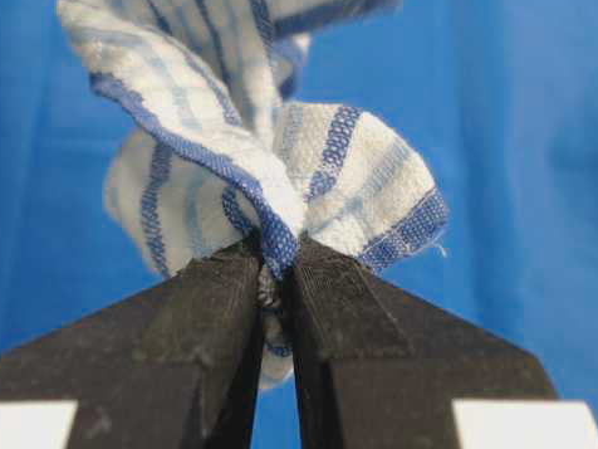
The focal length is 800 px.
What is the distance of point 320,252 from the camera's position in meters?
0.147

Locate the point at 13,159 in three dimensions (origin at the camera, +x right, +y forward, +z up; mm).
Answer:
(-189, 522, 43)

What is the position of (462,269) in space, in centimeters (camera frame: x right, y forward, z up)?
(10.1, 49.7, -2.8)

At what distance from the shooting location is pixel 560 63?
56.2cm

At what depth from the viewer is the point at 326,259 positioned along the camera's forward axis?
14.2cm

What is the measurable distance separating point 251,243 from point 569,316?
14.97 inches

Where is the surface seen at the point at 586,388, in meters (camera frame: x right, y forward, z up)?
(0.166, 0.468, -0.094)

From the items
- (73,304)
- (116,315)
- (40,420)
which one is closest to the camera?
(40,420)

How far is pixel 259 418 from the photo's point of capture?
1.496ft

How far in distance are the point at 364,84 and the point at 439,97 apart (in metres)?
0.051

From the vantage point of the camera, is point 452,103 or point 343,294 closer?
point 343,294

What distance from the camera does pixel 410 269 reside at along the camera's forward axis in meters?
0.496

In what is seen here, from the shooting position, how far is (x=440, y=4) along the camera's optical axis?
0.581 metres

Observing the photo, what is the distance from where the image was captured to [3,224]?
50.2cm

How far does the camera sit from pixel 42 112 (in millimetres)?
537

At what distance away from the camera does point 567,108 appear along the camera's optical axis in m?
0.547

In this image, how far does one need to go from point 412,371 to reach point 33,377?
4.3 cm

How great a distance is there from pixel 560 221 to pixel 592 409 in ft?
0.388

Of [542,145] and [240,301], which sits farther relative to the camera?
[542,145]

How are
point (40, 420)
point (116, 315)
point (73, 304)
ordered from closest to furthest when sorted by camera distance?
point (40, 420) < point (116, 315) < point (73, 304)

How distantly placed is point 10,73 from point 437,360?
521 mm

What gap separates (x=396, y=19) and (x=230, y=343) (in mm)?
502

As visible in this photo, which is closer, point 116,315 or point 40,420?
point 40,420
